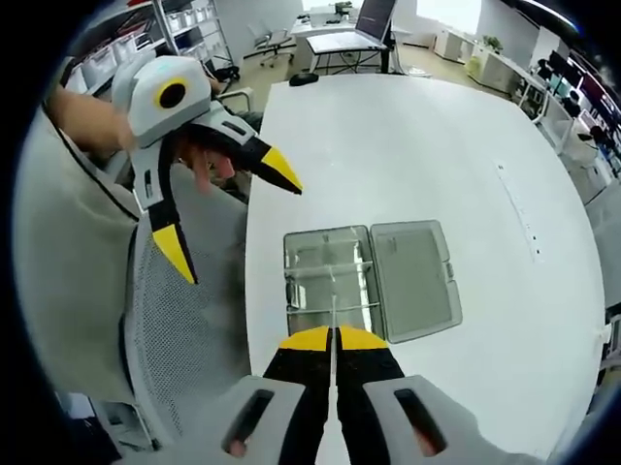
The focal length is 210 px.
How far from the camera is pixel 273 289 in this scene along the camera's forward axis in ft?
0.975

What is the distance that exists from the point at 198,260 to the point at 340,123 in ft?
1.374

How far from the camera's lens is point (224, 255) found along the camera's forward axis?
316 millimetres

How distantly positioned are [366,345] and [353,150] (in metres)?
0.388

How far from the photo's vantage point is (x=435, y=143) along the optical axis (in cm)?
39.7

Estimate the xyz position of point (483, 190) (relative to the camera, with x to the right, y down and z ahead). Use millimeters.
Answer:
(339, -97, 339)

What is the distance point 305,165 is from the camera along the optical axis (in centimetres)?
38.9

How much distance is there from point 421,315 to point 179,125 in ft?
1.137

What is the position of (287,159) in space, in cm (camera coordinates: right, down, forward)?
(-8.1, -15.8, 40.0)

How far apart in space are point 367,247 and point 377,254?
0.018m

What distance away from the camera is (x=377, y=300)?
0.778 ft

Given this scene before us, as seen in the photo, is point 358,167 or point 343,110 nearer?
point 358,167

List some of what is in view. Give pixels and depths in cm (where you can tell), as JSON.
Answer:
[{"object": "white table", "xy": [437, 145], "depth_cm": 39.4}, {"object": "thin clear divider", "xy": [334, 312]}, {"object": "open box", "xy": [369, 281], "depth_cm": 24.9}]

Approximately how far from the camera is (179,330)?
0.215 m

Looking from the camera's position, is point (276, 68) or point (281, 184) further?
point (276, 68)

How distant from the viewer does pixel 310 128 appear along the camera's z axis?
43.8 centimetres

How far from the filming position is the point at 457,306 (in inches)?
9.27
